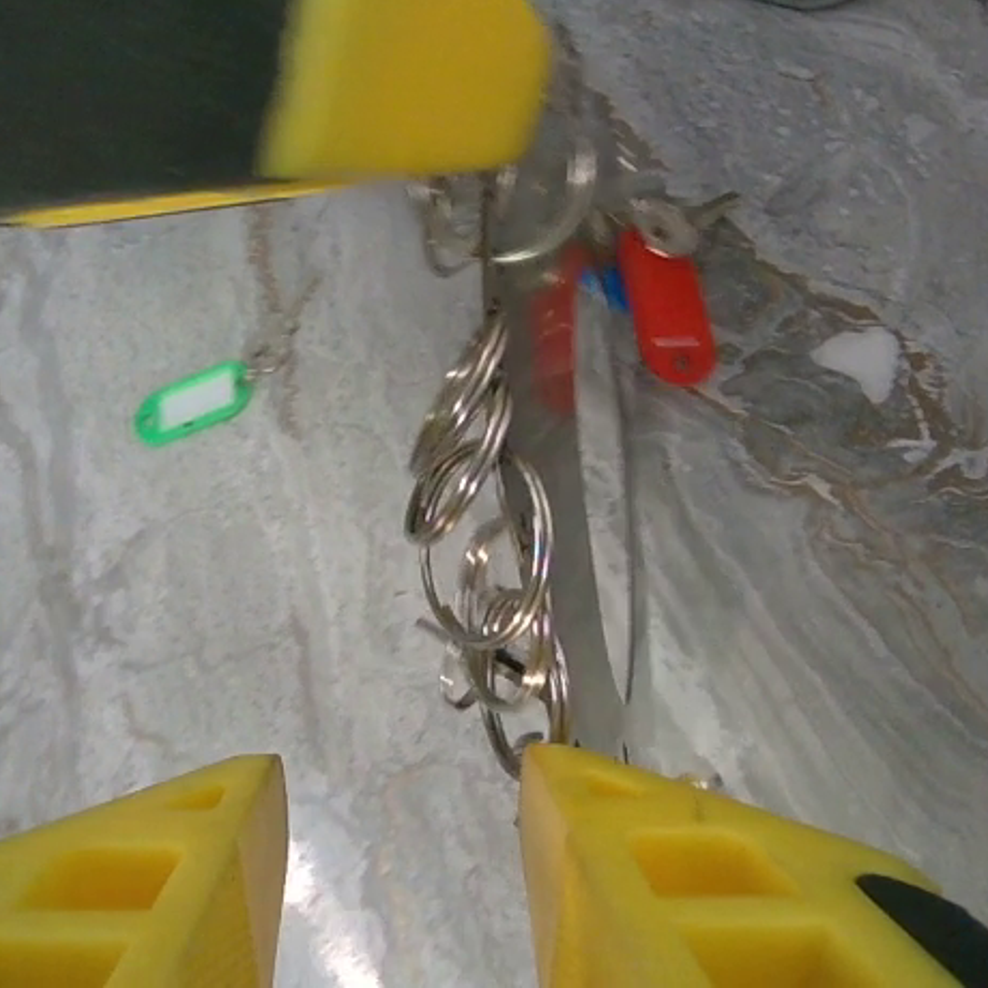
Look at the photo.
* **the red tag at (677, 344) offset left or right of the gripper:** 7 centimetres right.
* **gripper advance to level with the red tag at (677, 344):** 14 centimetres.
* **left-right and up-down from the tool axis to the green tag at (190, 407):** Shift 7 centimetres left and 3 centimetres down.
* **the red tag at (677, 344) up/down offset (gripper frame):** 1 centimetre up.
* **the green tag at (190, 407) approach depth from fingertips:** 21 centimetres.
